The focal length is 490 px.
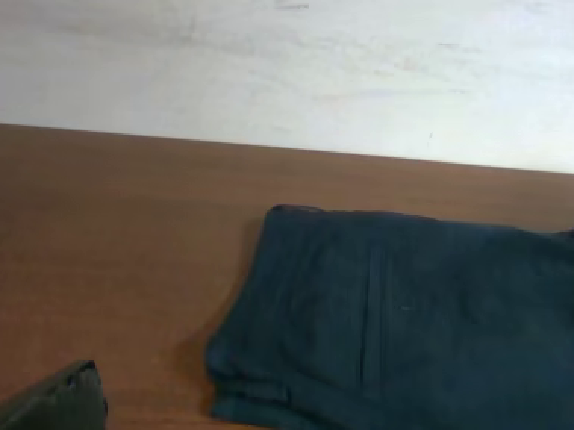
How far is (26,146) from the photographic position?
0.598 m

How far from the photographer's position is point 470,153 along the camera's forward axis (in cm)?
61.8

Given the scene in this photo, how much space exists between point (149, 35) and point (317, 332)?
0.413m

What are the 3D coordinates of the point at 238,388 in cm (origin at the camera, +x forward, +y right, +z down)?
(30.7, -2.9, 10.6)

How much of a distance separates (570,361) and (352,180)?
303 millimetres

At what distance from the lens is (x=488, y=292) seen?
1.268ft

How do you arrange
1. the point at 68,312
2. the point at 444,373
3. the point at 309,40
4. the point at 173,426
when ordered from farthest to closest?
the point at 309,40 > the point at 68,312 > the point at 444,373 > the point at 173,426

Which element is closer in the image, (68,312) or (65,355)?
(65,355)

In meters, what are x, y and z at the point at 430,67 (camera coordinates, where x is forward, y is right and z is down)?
(0.568, 0.172, -0.176)

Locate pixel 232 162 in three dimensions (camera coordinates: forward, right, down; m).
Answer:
(0.591, -0.062, -0.062)

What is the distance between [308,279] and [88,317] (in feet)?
0.523

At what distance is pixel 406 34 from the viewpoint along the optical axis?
55.2cm

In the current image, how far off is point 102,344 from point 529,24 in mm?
538

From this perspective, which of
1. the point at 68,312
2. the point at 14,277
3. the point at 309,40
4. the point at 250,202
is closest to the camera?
the point at 68,312

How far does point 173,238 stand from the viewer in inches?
17.65

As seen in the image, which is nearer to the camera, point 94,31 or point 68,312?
point 68,312

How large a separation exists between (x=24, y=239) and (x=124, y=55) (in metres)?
0.263

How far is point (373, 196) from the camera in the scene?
0.537 m

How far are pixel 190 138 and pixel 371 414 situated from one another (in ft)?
1.464

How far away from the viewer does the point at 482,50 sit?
0.552 m

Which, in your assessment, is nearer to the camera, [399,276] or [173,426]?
[173,426]

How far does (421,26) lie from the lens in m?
0.547

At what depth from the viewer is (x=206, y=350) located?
0.332 m
